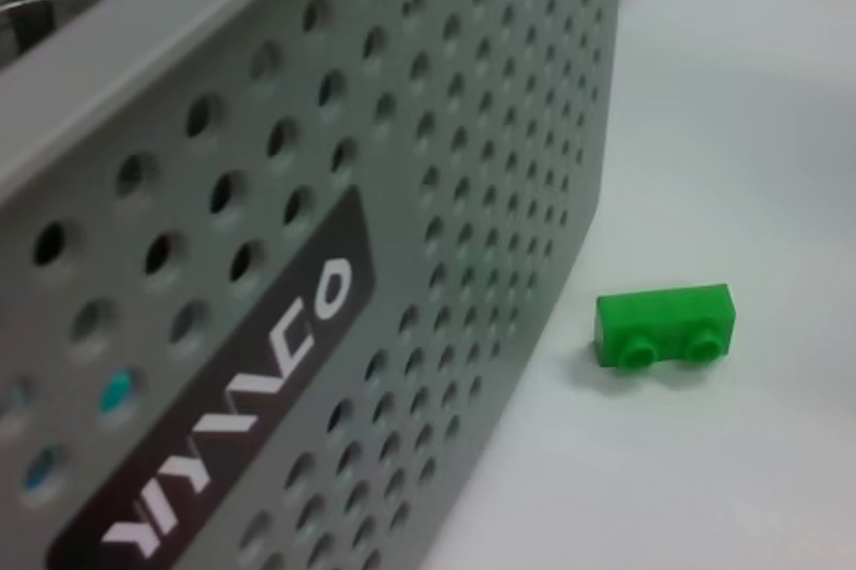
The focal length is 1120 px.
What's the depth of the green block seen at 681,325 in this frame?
approximately 26.1 centimetres
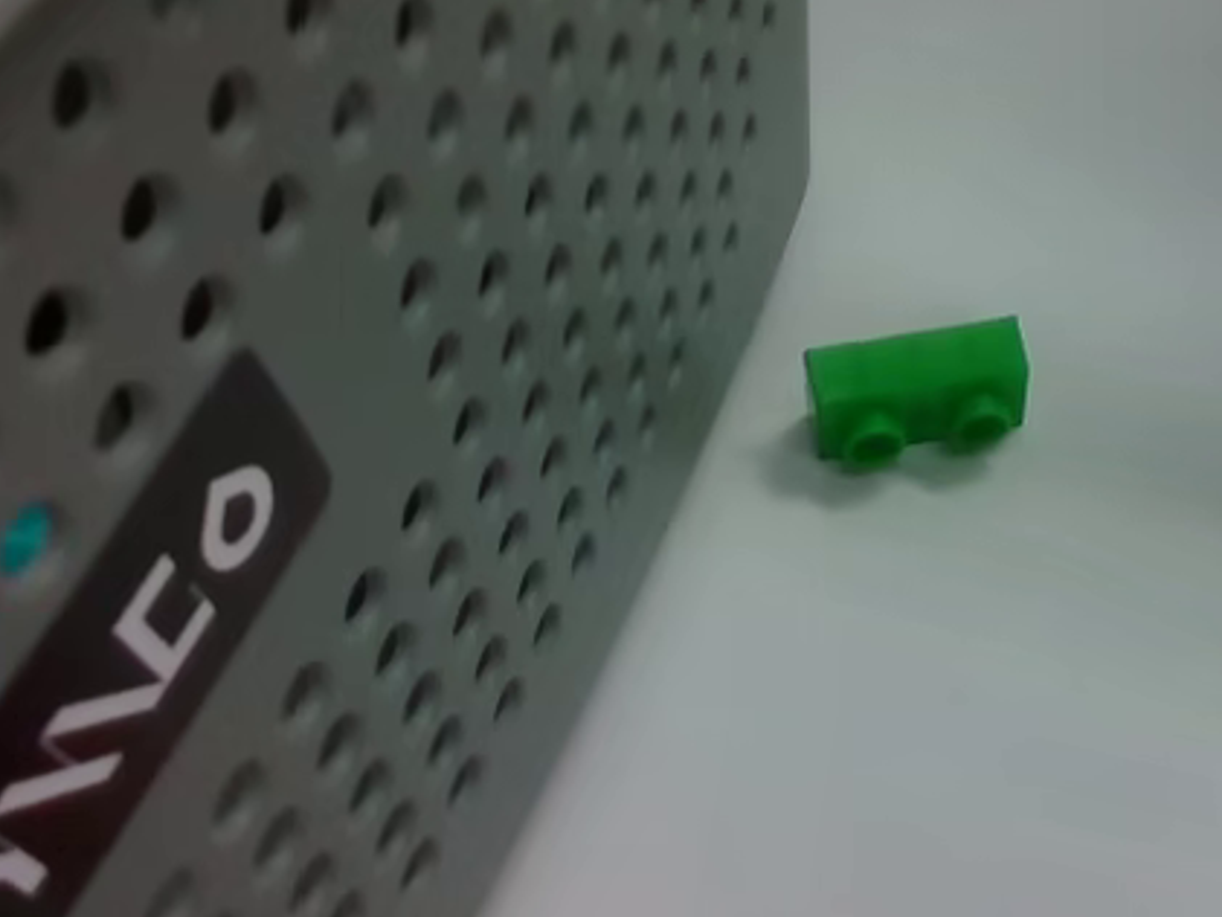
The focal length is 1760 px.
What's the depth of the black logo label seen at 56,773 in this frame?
approximately 12.4 centimetres
